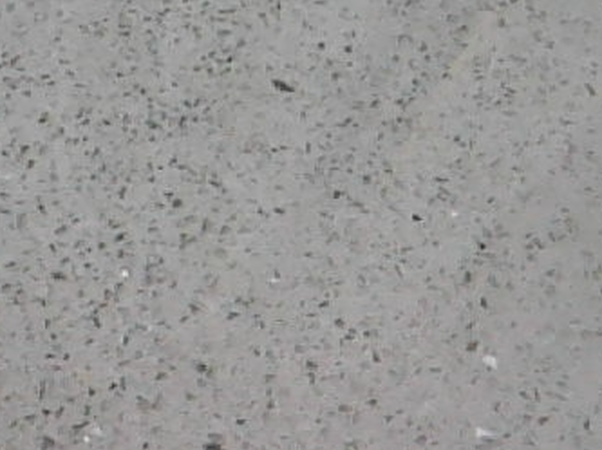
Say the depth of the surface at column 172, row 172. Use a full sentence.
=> The estimated depth of the surface at column 172, row 172 from the camera is 23.8 centimetres.
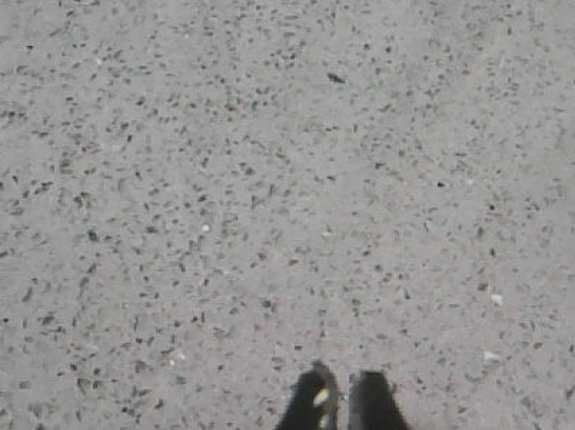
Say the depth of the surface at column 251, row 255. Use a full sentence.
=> The estimated depth of the surface at column 251, row 255 from the camera is 21.9 centimetres.
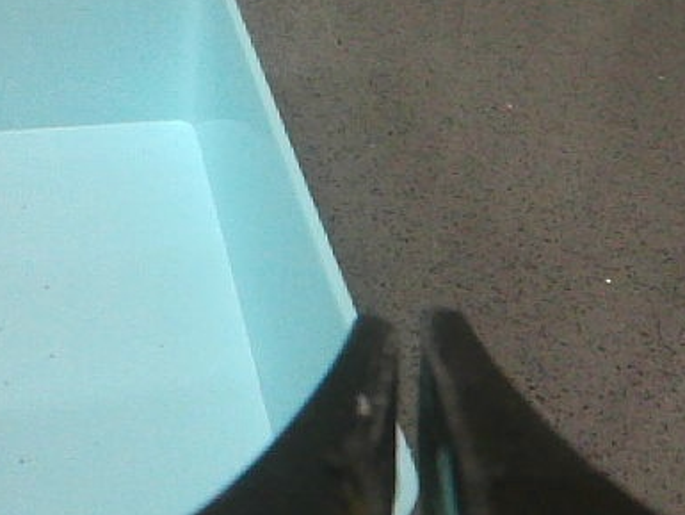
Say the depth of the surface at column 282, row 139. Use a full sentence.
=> The estimated depth of the surface at column 282, row 139 from the camera is 30.3 centimetres.
